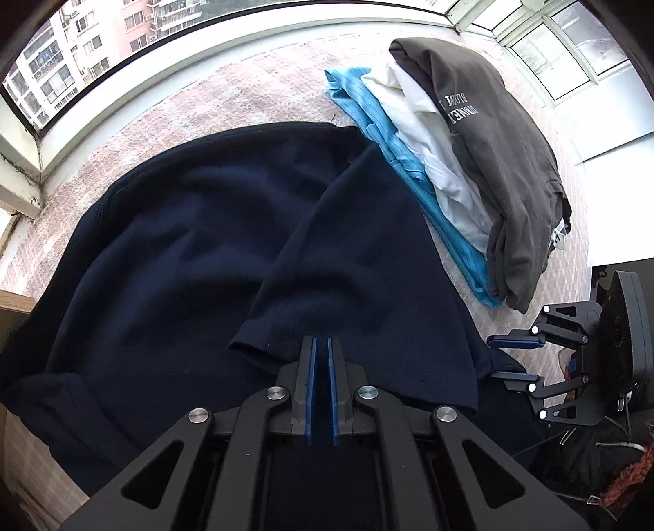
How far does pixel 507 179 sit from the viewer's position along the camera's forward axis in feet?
0.484

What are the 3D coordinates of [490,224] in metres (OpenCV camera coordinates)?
(0.140, -0.042, 0.174)

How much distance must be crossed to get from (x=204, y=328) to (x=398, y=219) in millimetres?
149

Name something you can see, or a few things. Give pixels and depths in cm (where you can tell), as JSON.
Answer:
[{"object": "navy garment", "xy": [184, 246], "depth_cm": 13.7}, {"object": "window sill", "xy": [205, 61]}]

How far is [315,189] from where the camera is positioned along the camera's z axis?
0.163 meters

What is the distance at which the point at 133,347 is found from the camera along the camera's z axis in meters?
0.122

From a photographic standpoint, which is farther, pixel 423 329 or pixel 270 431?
pixel 423 329

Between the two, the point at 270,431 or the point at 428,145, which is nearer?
the point at 270,431

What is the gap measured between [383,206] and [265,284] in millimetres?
99

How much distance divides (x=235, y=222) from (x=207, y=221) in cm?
1.9

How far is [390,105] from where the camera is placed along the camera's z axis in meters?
0.173

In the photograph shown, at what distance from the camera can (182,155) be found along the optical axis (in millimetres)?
135

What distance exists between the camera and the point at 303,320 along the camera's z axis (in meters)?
0.138

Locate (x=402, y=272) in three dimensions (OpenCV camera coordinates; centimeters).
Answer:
(5.4, -0.2, 16.7)

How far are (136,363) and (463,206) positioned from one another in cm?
27.0

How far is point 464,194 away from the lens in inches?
6.72

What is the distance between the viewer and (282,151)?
6.23 inches
